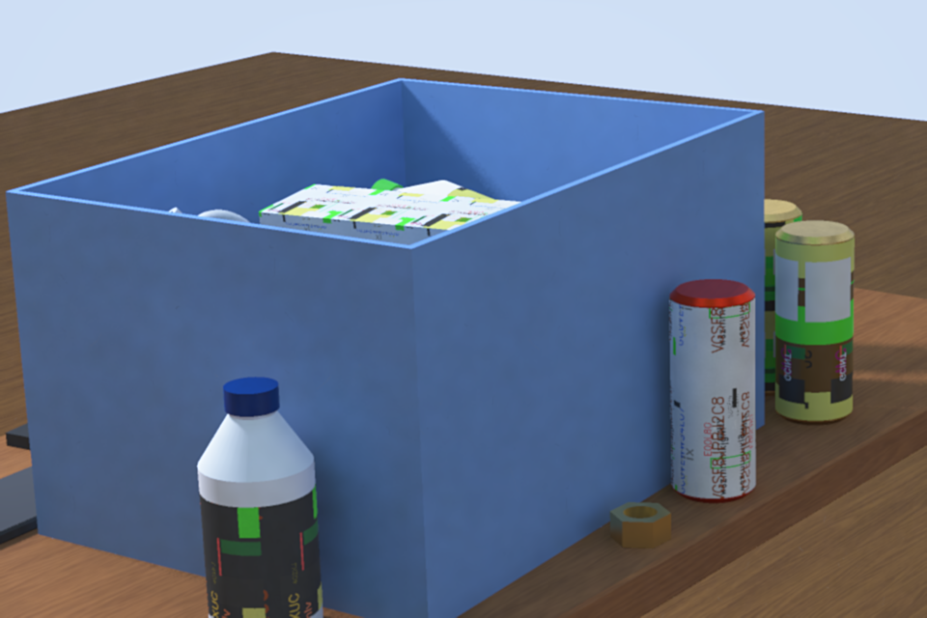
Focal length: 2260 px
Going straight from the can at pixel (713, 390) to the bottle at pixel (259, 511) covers 0.3 meters.
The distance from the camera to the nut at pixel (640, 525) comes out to 1.4 meters.
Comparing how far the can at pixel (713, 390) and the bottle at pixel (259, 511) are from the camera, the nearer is the bottle.
